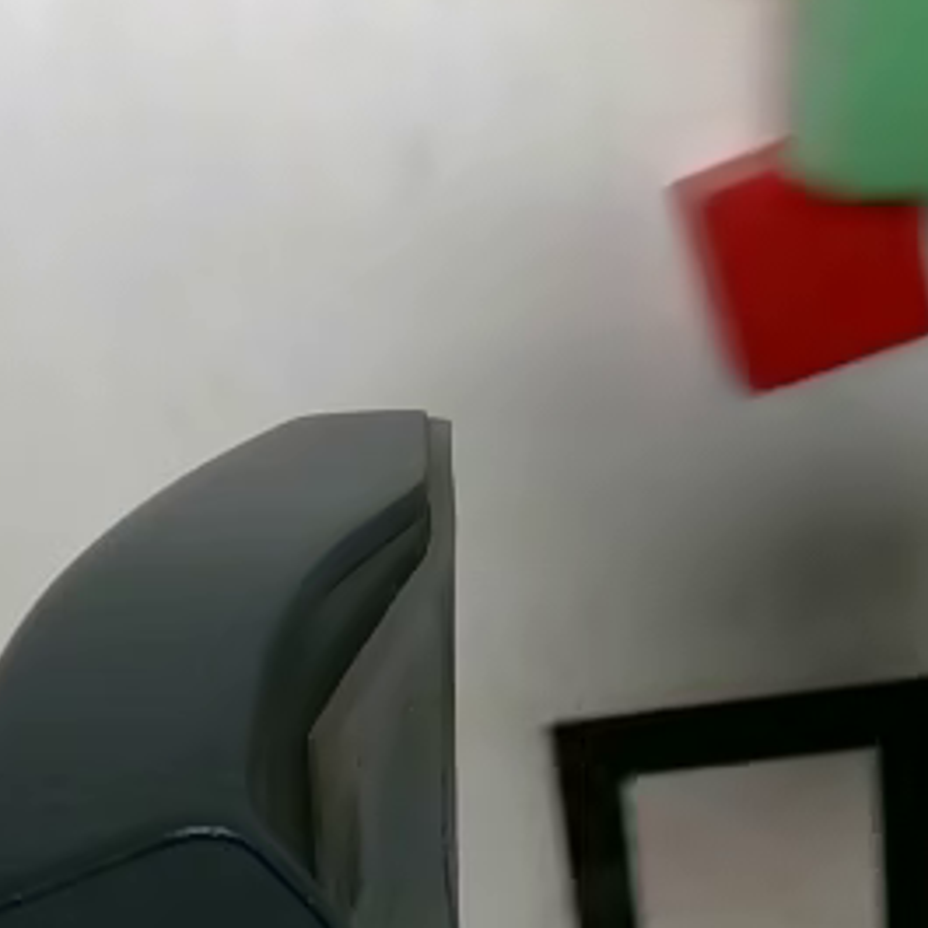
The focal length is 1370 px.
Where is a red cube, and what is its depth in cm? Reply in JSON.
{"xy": [807, 271], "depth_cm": 27.0}
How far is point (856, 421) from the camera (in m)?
0.30
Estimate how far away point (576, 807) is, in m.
0.34
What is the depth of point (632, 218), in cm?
28.9
